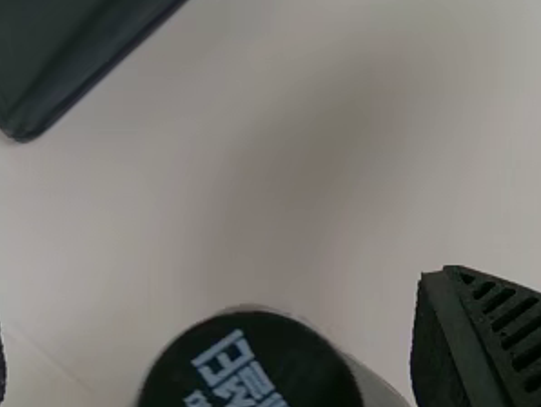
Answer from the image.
In terms of depth, which comes first from the camera: point (529, 395) or point (0, 135)?
A) point (0, 135) B) point (529, 395)
B
Which is more close to camera, point (115, 340) or point (122, 79)?
A) point (115, 340) B) point (122, 79)
A
Tell me the distance from the camera to point (449, 48).
A) 0.241 meters B) 0.355 meters
B
Find the distance between point (251, 20) and the camera.
A) 0.586 meters B) 0.228 meters C) 0.365 meters
C
What's the camera depth reading for point (131, 77)?
A) 0.351 meters B) 0.649 meters
A
